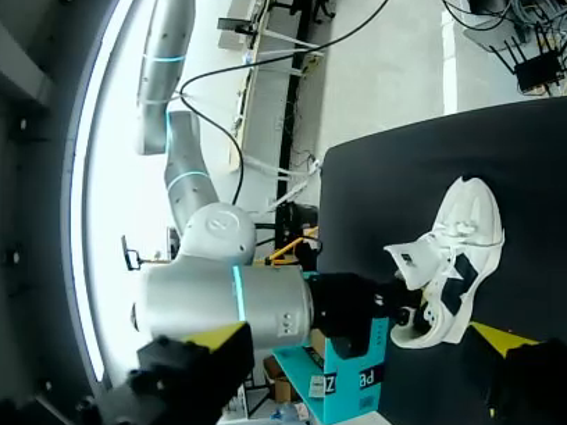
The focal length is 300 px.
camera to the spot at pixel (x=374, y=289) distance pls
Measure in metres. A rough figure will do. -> 0.3 metres.
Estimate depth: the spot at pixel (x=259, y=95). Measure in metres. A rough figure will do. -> 3.4 metres.
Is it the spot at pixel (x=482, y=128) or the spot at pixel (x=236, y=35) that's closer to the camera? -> The spot at pixel (x=482, y=128).
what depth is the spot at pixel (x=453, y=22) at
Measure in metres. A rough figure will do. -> 1.2 metres.
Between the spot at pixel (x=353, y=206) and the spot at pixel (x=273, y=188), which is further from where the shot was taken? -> The spot at pixel (x=273, y=188).
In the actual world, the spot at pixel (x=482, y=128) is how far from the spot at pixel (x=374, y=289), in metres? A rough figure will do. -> 0.3 metres.
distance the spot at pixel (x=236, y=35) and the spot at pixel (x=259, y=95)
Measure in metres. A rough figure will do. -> 0.8 metres.
